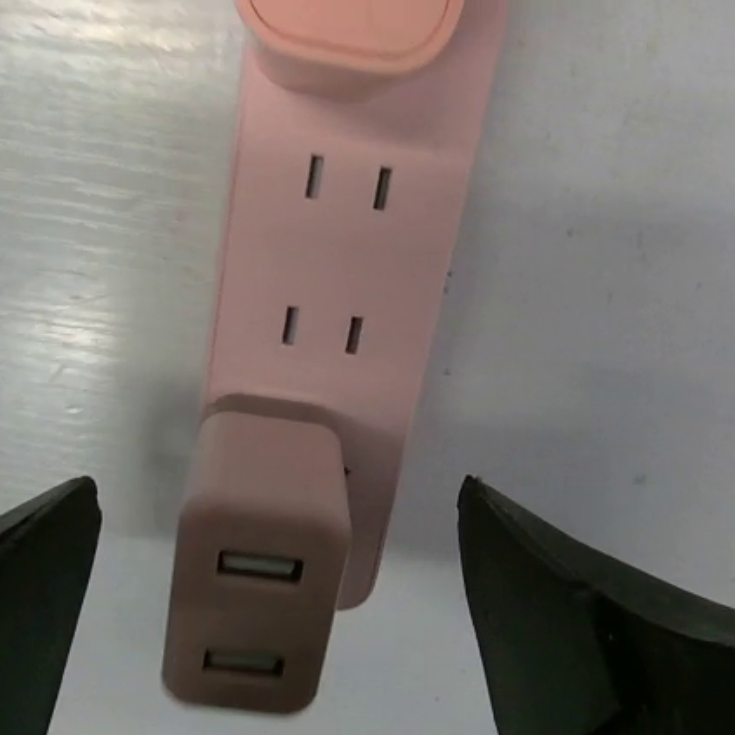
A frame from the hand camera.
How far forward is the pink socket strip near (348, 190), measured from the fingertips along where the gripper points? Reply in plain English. The forward offset of the pink socket strip near (348, 190) from the gripper's fingertips along the tool axis is 3.0 cm.
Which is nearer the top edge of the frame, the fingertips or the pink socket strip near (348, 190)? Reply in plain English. The pink socket strip near (348, 190) is nearer the top of the frame than the fingertips.
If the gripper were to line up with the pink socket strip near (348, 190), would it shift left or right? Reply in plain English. Relative to my fingers, the pink socket strip near (348, 190) is on my right.
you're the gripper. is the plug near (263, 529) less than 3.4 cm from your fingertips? no
